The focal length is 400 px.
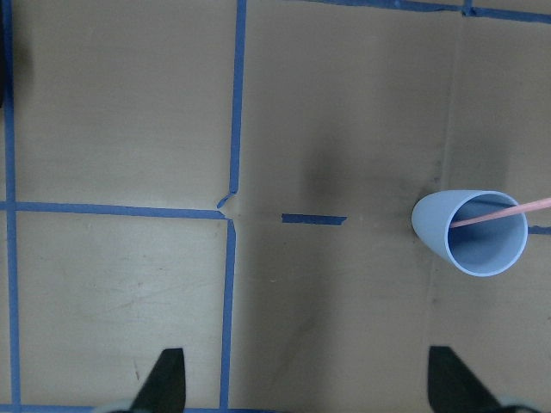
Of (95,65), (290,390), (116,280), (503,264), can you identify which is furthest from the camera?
(290,390)

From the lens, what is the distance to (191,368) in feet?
1.540

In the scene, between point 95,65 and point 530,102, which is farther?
point 530,102

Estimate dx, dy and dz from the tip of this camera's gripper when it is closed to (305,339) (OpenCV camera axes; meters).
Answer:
(0.019, 0.100, 0.312)

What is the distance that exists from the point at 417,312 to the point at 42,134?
1.536 feet

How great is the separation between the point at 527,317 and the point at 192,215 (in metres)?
0.422

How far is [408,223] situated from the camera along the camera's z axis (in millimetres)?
463

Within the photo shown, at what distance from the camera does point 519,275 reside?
18.87 inches

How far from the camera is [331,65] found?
17.08 inches

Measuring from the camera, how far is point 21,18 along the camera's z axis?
0.409 meters

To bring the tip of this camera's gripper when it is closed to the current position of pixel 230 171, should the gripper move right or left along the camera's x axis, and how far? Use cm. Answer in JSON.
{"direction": "left", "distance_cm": 6.6}

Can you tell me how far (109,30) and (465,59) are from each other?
15.17 inches

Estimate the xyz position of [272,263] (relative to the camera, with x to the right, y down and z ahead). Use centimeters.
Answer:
(-0.8, 6.7, 45.9)

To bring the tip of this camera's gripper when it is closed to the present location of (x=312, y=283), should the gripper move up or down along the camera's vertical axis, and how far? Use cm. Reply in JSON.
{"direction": "down", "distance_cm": 3.2}

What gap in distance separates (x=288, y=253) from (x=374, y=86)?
210mm

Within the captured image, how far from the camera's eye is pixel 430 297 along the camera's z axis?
1.560 ft

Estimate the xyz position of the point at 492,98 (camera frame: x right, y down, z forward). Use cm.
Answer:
(24.0, -12.2, 44.9)

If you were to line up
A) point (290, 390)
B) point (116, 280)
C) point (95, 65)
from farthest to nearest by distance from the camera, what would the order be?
point (290, 390) → point (116, 280) → point (95, 65)

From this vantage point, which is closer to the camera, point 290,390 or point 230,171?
point 230,171

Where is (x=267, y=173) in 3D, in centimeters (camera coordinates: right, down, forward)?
(-1.3, -3.7, 44.5)

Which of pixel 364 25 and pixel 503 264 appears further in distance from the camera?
pixel 364 25

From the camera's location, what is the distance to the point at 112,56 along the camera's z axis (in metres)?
0.419

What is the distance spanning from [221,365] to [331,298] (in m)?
0.153

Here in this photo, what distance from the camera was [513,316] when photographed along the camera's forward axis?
48.5cm

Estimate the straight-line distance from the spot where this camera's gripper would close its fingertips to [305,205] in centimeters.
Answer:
29.8

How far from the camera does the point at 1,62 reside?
0.412m

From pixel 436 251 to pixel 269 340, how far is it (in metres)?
0.217
